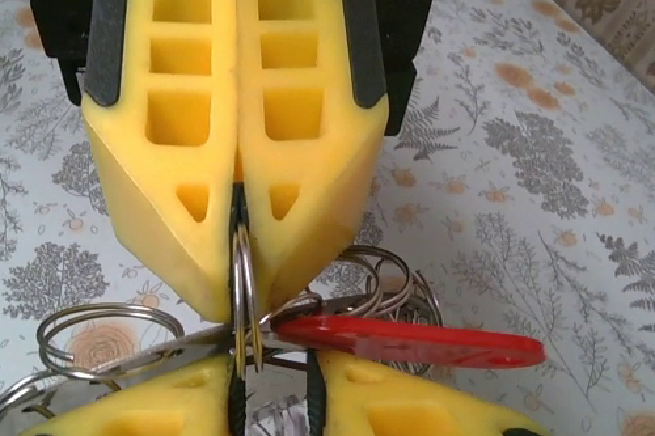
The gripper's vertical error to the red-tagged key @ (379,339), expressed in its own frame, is 0.007 meters up.
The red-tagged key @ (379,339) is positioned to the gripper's right.
